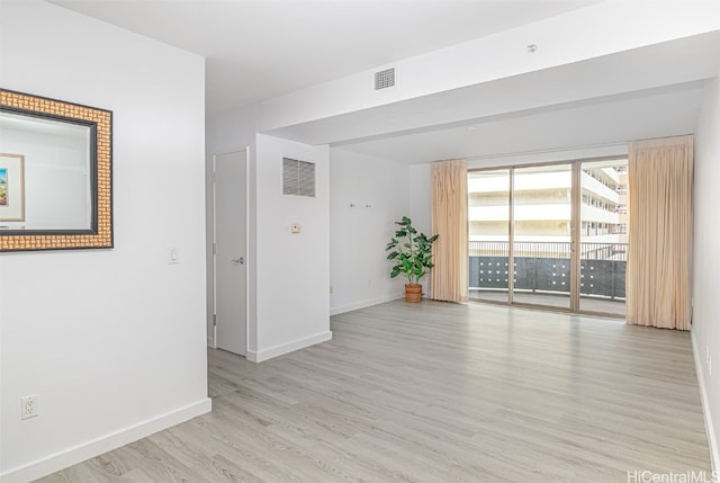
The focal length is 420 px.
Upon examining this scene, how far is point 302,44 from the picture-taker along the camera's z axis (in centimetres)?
283

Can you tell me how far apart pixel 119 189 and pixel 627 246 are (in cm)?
630

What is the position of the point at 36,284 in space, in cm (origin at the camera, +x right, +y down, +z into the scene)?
(-174, 23, 227)

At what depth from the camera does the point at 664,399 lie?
10.6 ft

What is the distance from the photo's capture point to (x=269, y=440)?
266 cm

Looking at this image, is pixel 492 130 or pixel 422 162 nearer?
pixel 492 130

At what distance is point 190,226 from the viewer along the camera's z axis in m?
3.01

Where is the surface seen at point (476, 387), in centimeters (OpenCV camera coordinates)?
(97, 122, 351)

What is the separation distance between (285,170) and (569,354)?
11.7 feet

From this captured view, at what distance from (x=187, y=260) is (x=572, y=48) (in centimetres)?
280

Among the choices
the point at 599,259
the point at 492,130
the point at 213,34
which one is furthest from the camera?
the point at 599,259

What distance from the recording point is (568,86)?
110 inches

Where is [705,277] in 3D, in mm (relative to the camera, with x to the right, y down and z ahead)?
(2692, 280, 3273)

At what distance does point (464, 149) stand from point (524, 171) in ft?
4.29

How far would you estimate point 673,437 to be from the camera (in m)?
2.65

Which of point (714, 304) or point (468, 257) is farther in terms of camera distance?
point (468, 257)

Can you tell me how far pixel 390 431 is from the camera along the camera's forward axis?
9.08 feet

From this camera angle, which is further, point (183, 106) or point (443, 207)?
point (443, 207)

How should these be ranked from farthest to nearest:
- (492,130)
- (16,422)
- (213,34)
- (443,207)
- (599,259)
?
(443,207), (599,259), (492,130), (213,34), (16,422)

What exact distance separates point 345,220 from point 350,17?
4.41m

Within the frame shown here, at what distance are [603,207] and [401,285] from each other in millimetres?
3623

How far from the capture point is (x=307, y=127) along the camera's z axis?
3943 mm

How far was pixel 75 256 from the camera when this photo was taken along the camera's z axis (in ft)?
7.94
